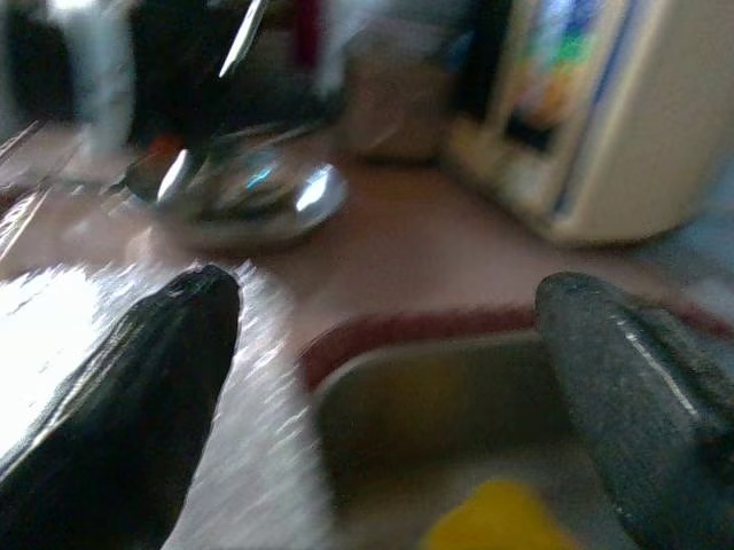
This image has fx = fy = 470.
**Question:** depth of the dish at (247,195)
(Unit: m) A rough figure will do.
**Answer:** 0.35m.

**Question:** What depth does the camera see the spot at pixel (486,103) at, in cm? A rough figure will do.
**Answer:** 44cm.

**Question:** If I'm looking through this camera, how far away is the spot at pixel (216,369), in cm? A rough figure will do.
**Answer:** 8cm.

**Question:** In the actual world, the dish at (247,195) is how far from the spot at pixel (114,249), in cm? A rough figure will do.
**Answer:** 10cm.

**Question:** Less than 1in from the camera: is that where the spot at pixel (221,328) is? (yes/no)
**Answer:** No.

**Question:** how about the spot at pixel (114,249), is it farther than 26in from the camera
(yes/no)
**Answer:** No.

